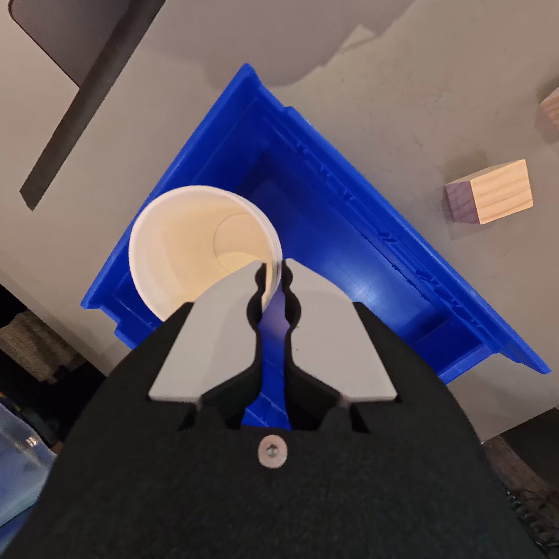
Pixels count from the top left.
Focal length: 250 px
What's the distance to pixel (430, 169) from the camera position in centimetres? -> It's roughly 23.5cm from the lens.
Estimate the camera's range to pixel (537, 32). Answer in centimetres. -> Approximately 20.1cm.
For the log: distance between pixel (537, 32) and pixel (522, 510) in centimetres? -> Around 194.0cm, point to point.
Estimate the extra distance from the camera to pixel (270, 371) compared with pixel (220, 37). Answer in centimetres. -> 7.5cm behind.
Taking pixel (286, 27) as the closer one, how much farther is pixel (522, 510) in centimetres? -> 99.9cm farther.
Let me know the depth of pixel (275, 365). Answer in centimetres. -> Close to 30.9cm.
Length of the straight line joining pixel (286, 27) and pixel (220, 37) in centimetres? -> Looks like 6.1cm.
